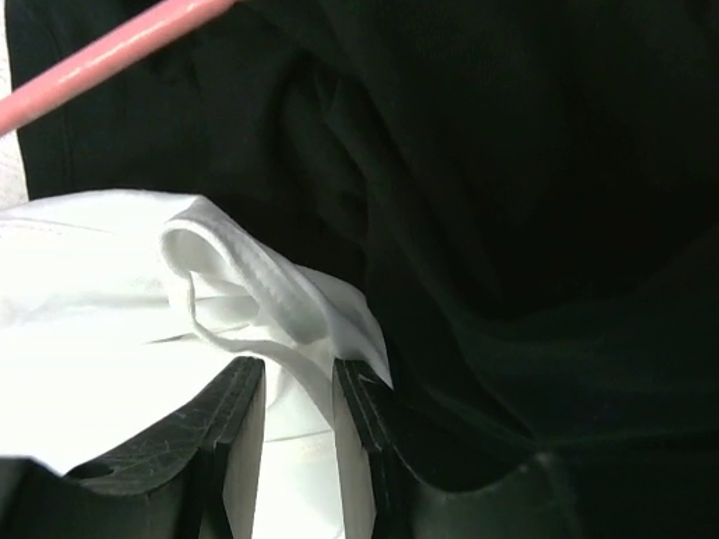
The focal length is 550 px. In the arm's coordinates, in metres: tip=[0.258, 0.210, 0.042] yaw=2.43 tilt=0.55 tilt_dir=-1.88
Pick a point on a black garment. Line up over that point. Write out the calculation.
Black garment: at (503, 143)
Going straight down, the gripper lands at: (296, 347)
Gap right in the image ≈ 0.045 m
Gap up in the image ≈ 0.061 m
Image right, in the arm's axes = (cos(yaw), sin(yaw)) = (cos(2.43), sin(2.43)) = (-0.757, 0.653)
Image up, in the arm's axes = (-sin(yaw), cos(yaw)) = (-0.653, -0.757)
Move = gap right × image right + gap up × image up = 0.045 × (-0.757, 0.653) + 0.061 × (-0.653, -0.757) = (-0.074, -0.017) m
New position = tip + move = (0.258, 0.210) + (-0.074, -0.017) = (0.184, 0.193) m
Length of the move = √((-0.074)² + (-0.017)²) = 0.076 m
Lined up to begin with (within 0.02 m)? 0.076 ≥ 0.02, so no
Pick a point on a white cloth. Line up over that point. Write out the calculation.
White cloth: at (43, 328)
Going straight down, the gripper lands at: (296, 347)
Gap right in the image ≈ -0.097 m
Gap up in the image ≈ -0.012 m (as if seen from straight overhead; perspective puts the point's pixel above the landing spot)
Image right, in the arm's axes = (cos(yaw), sin(yaw)) = (cos(2.43), sin(2.43)) = (-0.757, 0.653)
Image up, in the arm's axes = (-sin(yaw), cos(yaw)) = (-0.653, -0.757)
Move = gap right × image right + gap up × image up = -0.097 × (-0.757, 0.653) + (-0.012) × (-0.653, -0.757) = (0.081, -0.054) m
New position = tip + move = (0.258, 0.210) + (0.081, -0.054) = (0.339, 0.156) m
Length of the move = √(0.081² + (-0.054)²) = 0.097 m
Lined up to begin with (within 0.02 m)? 0.097 ≥ 0.02, so no
